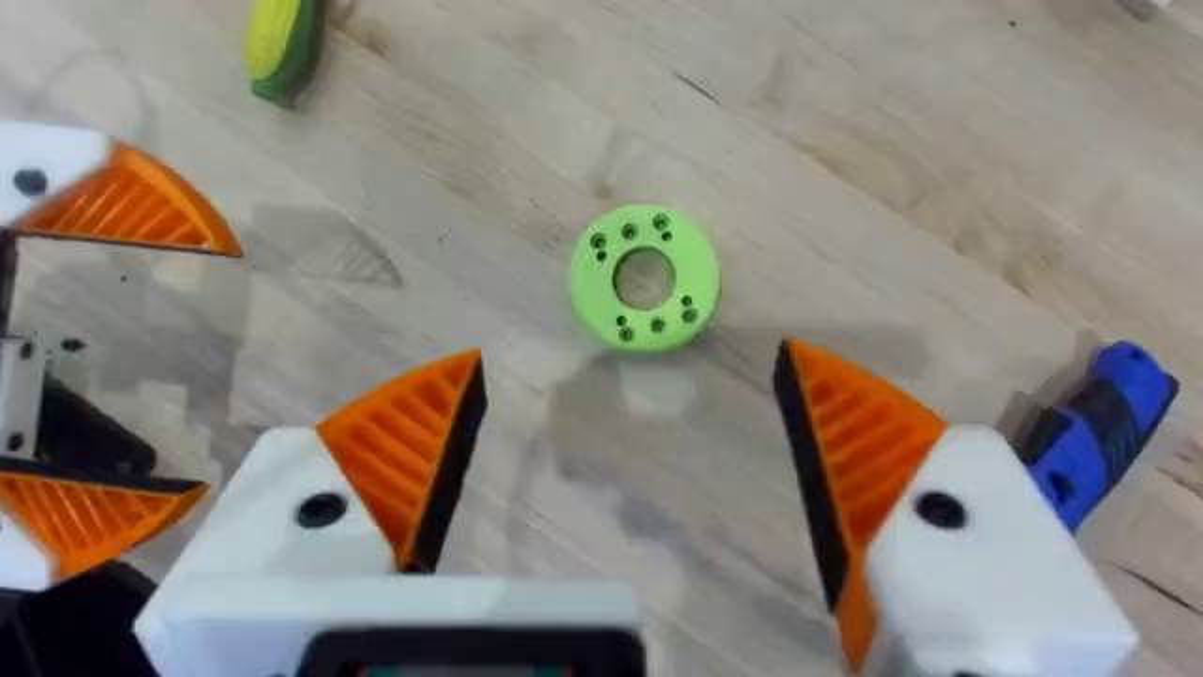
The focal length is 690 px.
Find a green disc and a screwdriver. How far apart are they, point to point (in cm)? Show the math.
Green disc: at (641, 279), depth ≈ 42.4 cm
Screwdriver: at (1102, 424), depth ≈ 37.3 cm
Difference across the image ≈ 26.1 cm
Depth difference = 42.4 - 37.3 = 5.1 cm
Total distance = √(difference across the image² + depth difference²) = √(26.1² + 5.1²) = 26.6 cm
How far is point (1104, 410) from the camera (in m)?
0.38
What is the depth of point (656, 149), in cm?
42.4
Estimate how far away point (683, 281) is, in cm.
40.3
